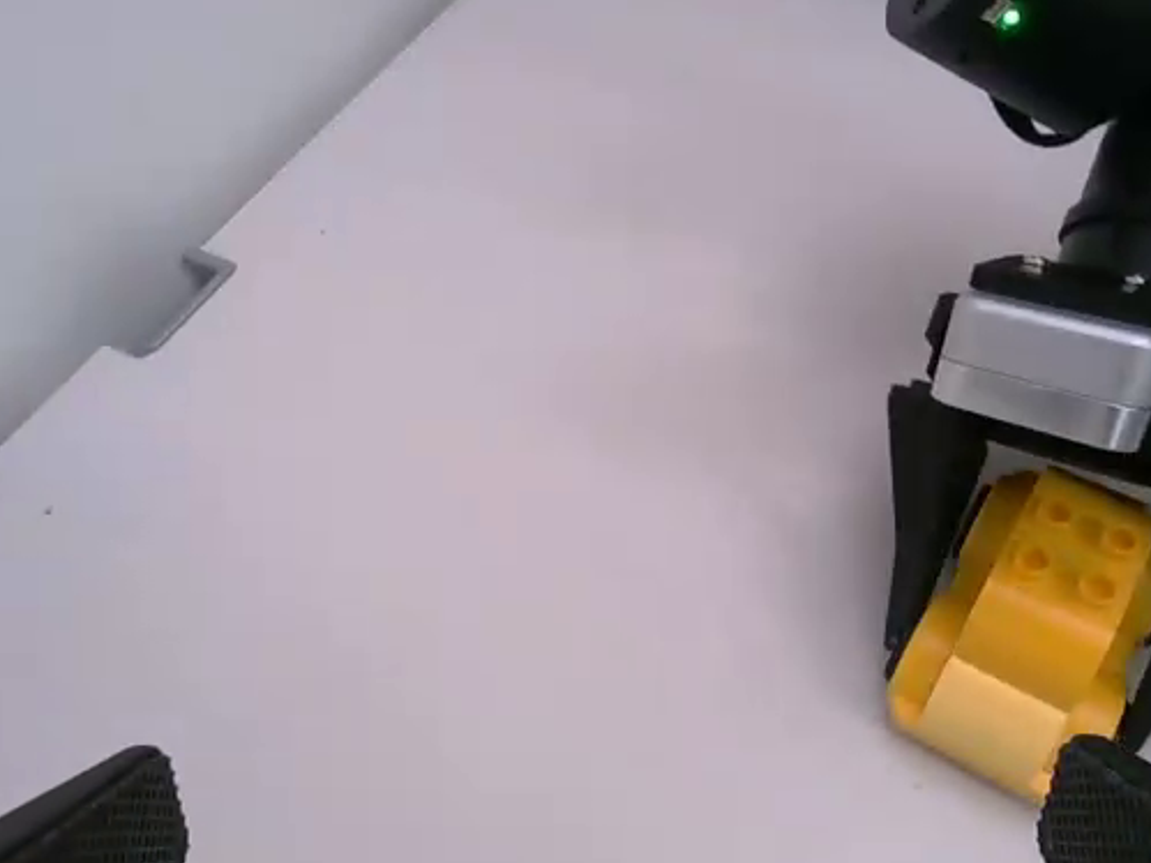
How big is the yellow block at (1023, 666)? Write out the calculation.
Physical size ~ 8.2 cm
Edges: (969, 768), (1115, 496)
Size in the image = sqrt((1115 - 969)**2 + (768 - 496)**2) = 309 px
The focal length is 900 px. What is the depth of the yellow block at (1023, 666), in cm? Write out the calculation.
Distance = focal length * physical size / size in the image = 900 * 8.2 / 309 = 23.9 cm
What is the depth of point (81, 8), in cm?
38.4
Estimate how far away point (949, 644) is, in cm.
24.4
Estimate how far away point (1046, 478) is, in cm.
24.5
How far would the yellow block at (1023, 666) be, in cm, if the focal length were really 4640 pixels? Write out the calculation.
Distance = focal length * physical size / size in the image = 4640 * 8.2 / 309 = 123.1 cm
